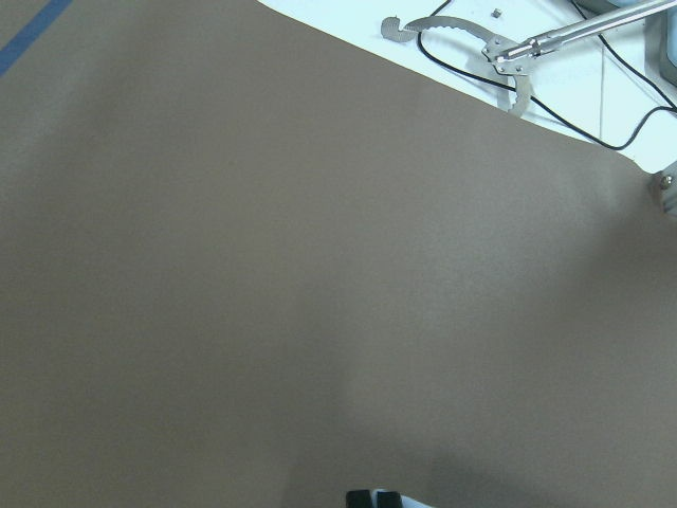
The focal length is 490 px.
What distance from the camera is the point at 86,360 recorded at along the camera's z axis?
19.0cm

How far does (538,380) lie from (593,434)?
35 millimetres

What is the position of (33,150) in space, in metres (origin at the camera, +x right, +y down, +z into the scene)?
(-0.138, -0.048, 0.221)

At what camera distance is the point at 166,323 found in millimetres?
204

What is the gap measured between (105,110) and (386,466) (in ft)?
0.687

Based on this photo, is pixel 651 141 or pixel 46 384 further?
pixel 651 141

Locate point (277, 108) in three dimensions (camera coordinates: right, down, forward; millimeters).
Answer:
(-33, -81, 267)

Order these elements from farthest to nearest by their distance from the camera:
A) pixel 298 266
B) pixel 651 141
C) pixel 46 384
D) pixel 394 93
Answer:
pixel 651 141
pixel 394 93
pixel 298 266
pixel 46 384

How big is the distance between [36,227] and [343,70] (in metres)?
0.184

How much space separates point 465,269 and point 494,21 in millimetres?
396

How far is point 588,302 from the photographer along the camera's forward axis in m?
0.264

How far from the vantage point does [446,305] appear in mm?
241

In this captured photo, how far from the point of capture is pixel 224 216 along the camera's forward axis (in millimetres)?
232

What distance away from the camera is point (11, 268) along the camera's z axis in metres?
0.198

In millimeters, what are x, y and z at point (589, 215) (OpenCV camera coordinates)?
(149, -25, 292)

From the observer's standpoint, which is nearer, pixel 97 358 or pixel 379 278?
pixel 97 358

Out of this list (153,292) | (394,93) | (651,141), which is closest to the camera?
(153,292)

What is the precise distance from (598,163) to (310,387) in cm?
23.6

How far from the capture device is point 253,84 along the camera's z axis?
270 millimetres

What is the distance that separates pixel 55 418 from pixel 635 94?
613 mm

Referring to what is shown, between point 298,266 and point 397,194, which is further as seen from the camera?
point 397,194

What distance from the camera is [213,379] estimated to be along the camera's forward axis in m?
0.199

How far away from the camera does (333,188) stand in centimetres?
25.4
